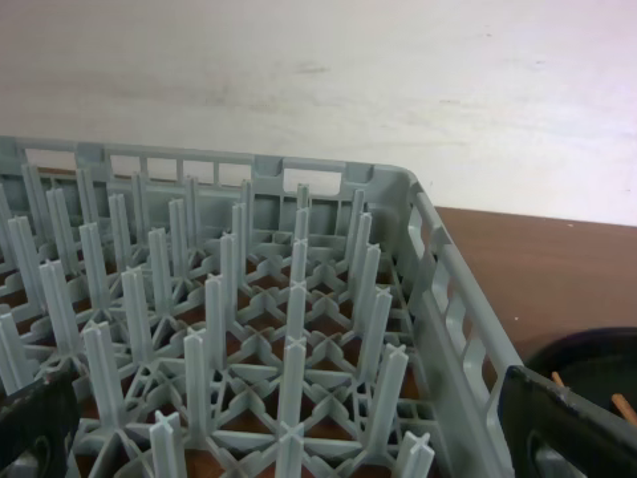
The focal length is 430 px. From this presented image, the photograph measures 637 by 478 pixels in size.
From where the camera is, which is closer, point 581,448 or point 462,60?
point 581,448

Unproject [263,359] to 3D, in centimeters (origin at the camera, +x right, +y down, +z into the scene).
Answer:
(-4.2, 9.0, 32.2)

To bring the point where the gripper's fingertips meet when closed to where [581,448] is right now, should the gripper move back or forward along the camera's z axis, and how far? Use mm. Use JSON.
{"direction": "back", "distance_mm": 23}

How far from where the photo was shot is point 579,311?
1.449ft

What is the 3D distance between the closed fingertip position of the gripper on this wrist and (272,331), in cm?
25.1

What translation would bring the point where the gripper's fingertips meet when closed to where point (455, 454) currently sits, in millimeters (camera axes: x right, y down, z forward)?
(86, 91, 159)

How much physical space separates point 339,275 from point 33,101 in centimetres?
50.9

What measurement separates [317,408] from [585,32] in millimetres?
535

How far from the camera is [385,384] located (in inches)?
9.30

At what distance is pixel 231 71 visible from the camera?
560 mm

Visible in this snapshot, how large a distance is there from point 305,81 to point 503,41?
0.245 meters

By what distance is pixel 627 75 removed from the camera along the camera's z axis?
54.6cm

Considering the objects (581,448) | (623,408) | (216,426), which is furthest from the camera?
(623,408)

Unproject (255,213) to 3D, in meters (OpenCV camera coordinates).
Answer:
(-0.071, -0.029, 0.478)

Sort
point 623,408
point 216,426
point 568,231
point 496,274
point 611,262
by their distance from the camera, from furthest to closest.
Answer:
point 568,231 → point 611,262 → point 496,274 → point 623,408 → point 216,426

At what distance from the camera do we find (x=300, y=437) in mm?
256

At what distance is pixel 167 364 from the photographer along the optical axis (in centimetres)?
30.0

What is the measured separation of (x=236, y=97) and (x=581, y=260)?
48.0 cm

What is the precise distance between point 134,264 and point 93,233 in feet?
0.300

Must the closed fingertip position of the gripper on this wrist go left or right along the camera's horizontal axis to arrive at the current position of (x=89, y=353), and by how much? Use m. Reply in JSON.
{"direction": "left", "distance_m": 0.116}

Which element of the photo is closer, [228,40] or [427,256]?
[427,256]

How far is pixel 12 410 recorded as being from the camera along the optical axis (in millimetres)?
71

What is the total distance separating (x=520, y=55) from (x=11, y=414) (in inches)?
24.09

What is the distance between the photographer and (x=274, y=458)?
0.828 feet

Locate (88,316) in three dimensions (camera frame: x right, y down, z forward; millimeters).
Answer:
(-185, 62, 334)

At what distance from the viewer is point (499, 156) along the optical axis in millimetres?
600

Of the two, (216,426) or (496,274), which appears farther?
(496,274)
